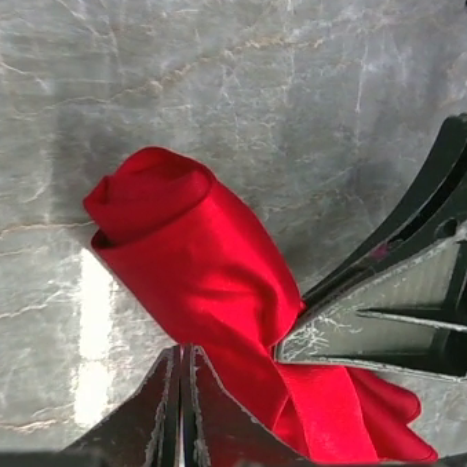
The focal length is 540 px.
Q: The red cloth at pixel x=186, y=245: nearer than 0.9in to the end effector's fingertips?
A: no
